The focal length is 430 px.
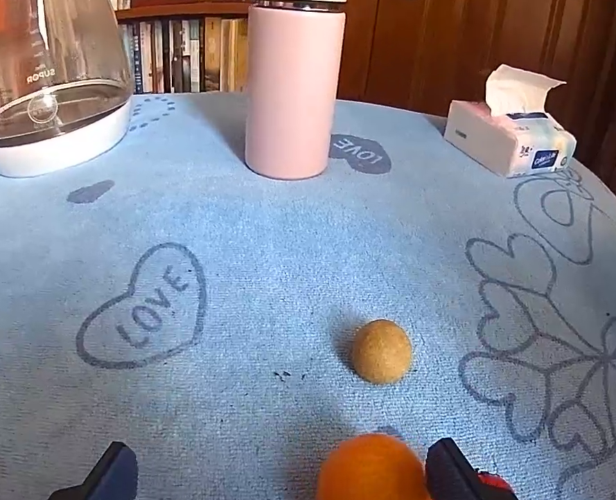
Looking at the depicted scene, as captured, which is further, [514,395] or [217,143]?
[217,143]

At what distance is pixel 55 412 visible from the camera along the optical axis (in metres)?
0.138

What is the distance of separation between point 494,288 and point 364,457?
0.514 feet

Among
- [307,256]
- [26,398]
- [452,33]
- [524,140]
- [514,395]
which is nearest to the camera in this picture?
[26,398]

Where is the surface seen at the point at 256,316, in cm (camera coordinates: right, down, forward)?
(-2.4, 3.0, 19.5)

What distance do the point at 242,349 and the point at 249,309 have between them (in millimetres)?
24

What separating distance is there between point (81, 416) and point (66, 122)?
241 millimetres

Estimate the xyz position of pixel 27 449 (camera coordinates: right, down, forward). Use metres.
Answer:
(-0.106, 0.071, 0.122)

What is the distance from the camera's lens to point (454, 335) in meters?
0.201

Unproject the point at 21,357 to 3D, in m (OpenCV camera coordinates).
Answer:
(-0.128, 0.043, 0.155)

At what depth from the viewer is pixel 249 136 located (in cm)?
31.1

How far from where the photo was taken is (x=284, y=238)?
0.805ft

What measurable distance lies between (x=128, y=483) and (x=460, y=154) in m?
0.403

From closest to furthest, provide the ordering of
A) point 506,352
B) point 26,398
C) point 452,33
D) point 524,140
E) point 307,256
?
point 26,398 < point 506,352 < point 307,256 < point 524,140 < point 452,33

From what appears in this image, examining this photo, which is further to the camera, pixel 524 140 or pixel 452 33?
pixel 452 33

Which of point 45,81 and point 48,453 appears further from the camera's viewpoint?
point 45,81

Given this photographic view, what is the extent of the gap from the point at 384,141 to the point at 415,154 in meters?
0.033

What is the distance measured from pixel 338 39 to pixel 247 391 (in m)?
0.230

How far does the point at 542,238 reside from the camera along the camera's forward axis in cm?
29.0

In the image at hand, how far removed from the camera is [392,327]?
17.2 centimetres

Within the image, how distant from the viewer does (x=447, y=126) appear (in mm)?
429

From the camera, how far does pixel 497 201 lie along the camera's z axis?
32.5cm

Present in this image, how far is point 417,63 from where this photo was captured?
1.058 m
